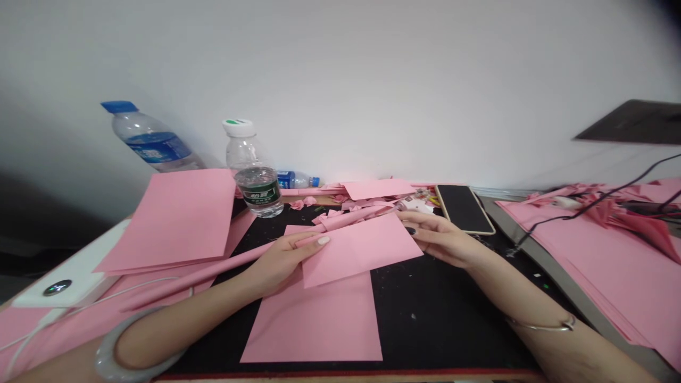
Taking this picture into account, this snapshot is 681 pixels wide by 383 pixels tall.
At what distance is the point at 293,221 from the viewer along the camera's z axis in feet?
1.094

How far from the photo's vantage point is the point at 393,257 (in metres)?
0.200

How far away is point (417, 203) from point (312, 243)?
251 millimetres

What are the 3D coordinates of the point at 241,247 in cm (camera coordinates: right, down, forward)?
(-16.9, 12.6, 28.5)

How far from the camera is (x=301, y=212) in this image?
1.165 ft

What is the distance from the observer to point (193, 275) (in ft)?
0.749

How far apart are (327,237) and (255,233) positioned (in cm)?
15.5

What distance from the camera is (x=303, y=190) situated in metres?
0.384

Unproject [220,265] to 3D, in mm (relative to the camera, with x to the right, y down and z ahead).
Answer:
(-168, 138, 236)

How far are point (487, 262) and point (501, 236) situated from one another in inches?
7.35

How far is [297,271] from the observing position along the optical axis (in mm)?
235

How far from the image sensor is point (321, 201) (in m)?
0.396

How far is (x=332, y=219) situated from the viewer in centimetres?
30.9

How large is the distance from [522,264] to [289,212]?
437 millimetres

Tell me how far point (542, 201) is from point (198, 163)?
2.546 ft

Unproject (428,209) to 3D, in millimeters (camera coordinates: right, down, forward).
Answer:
(188, 49, 358)

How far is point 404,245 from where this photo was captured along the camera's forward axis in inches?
8.09
